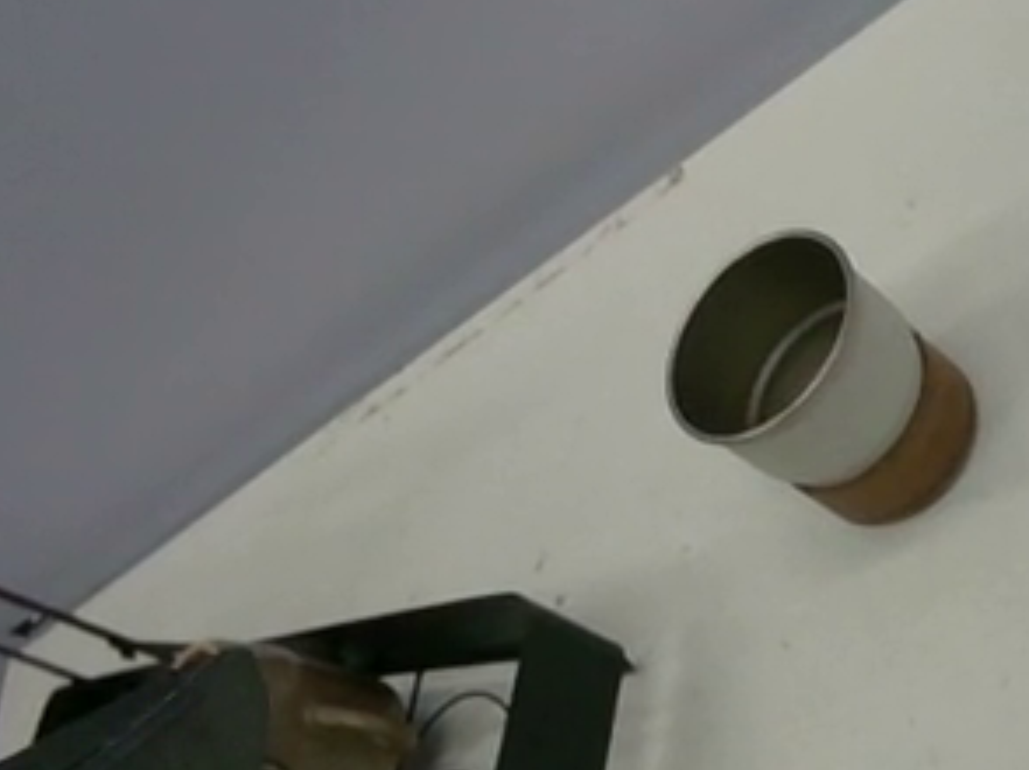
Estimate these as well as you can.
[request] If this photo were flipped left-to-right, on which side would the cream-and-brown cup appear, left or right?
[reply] left
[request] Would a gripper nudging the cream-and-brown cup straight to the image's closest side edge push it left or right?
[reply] right
